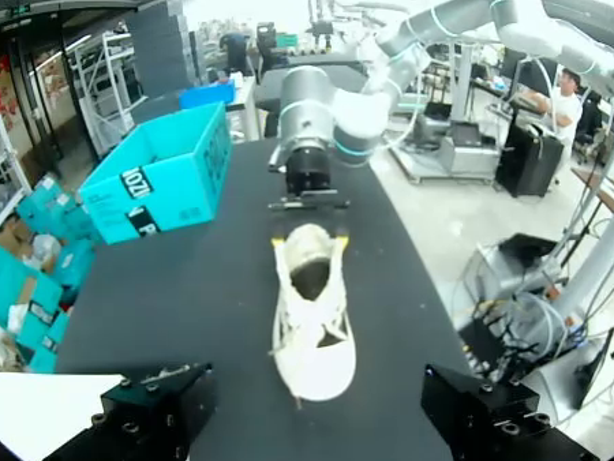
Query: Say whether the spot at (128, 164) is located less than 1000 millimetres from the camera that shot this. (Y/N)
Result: Y.
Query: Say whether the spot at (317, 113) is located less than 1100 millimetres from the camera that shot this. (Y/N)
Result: Y.
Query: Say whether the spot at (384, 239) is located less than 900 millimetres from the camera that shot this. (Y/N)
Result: Y.
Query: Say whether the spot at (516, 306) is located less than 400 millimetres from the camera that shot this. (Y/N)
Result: N.
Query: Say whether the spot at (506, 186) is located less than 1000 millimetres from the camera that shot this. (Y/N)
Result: N.
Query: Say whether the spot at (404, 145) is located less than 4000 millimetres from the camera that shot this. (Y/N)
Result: Y.
